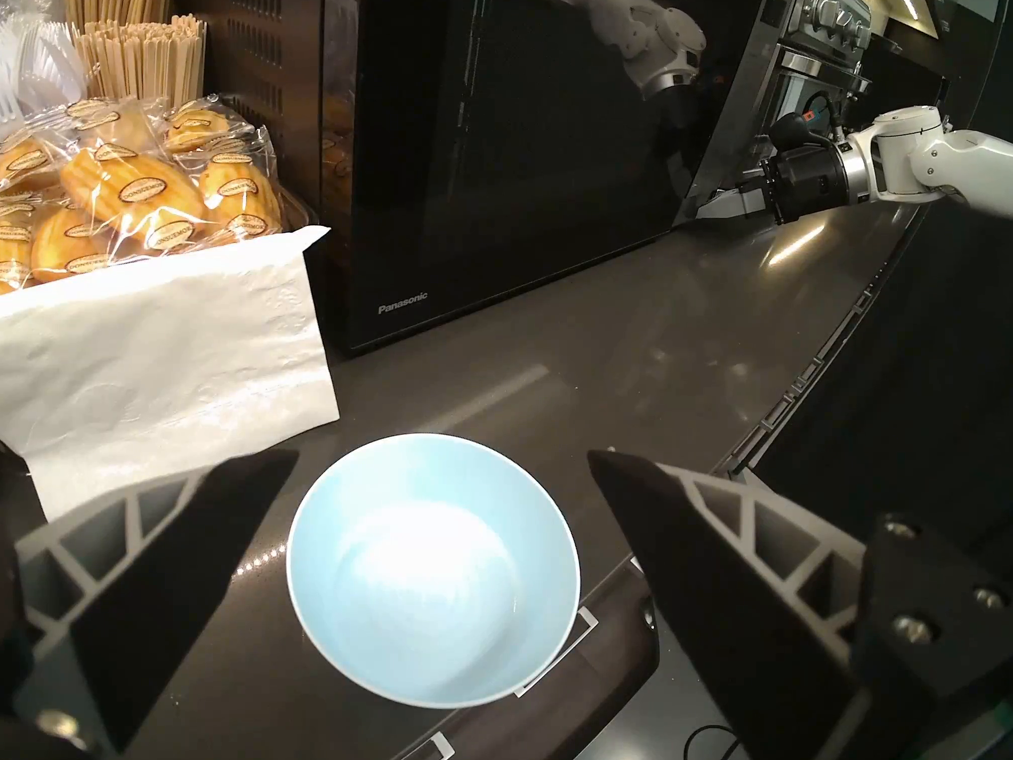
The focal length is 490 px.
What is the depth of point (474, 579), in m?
0.228
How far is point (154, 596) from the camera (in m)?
0.070
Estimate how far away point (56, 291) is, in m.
0.178
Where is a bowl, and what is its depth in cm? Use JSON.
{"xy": [433, 571], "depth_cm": 22.9}
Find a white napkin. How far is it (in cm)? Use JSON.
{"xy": [137, 362], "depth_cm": 21.3}
